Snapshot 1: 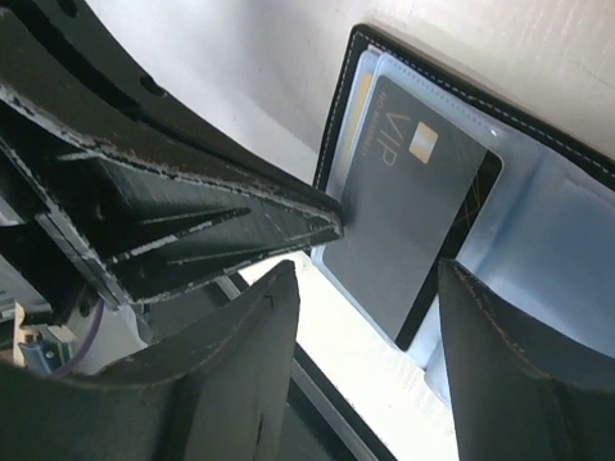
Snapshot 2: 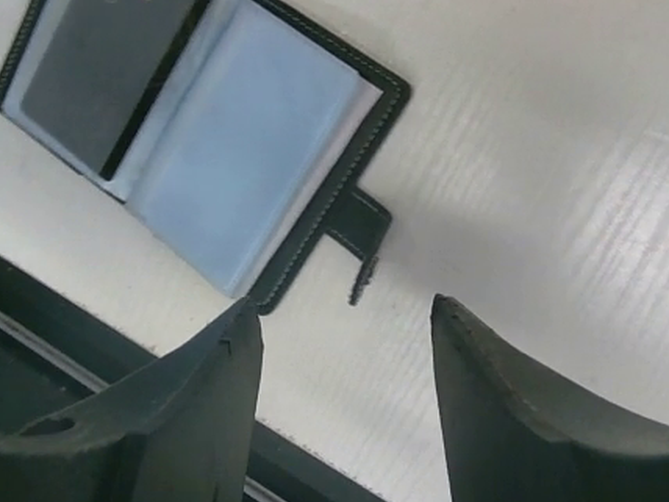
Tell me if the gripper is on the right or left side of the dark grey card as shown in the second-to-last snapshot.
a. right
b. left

b. left

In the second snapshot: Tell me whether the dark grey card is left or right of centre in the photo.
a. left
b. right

a. left

